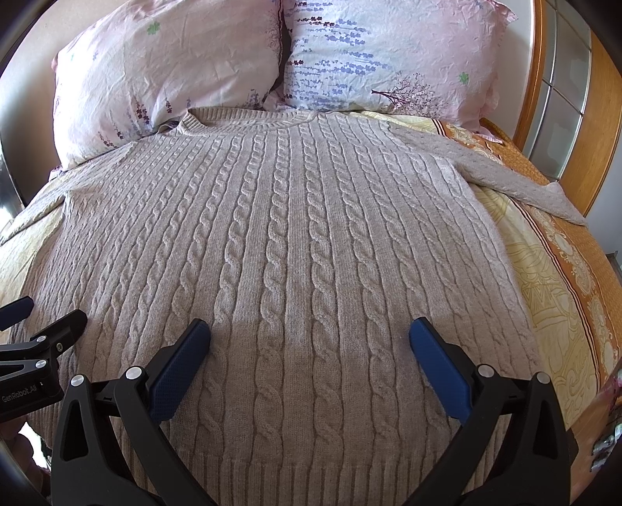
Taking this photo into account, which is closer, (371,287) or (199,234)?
(371,287)

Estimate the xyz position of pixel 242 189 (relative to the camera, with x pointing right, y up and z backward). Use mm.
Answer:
(-62, 57, -207)

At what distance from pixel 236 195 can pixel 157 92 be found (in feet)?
0.936

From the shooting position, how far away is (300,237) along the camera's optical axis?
6.71 inches

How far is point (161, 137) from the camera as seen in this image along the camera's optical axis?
313 mm

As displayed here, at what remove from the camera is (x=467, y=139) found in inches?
13.22

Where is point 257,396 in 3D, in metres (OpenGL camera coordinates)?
(-0.026, -0.070, -0.100)

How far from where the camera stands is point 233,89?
1.006 feet

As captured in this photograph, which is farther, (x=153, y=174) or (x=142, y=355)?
(x=153, y=174)

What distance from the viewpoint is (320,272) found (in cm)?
15.1

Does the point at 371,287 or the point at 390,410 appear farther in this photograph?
the point at 371,287

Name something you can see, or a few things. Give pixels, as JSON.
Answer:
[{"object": "wooden headboard", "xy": [533, 74]}]

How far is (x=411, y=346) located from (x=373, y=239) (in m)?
0.082

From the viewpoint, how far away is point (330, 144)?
0.267 meters

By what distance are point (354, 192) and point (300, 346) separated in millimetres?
141

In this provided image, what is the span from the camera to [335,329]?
0.125 m

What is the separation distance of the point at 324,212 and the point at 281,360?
0.116m

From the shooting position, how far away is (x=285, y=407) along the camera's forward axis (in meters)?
0.097
